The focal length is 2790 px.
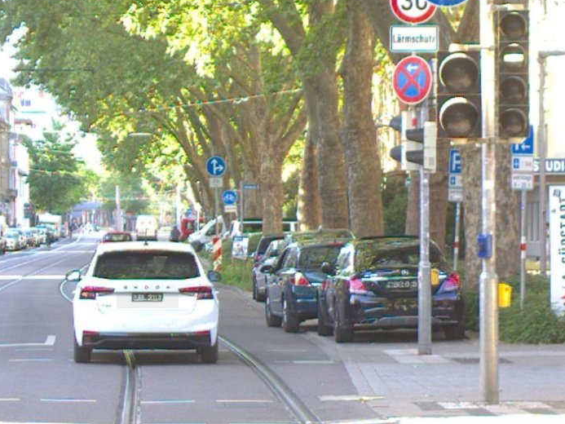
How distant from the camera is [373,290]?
38299 mm

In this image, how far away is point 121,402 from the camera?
1002 inches

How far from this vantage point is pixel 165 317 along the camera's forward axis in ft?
104

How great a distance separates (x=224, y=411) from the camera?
24.2m

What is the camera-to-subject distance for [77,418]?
75.9ft
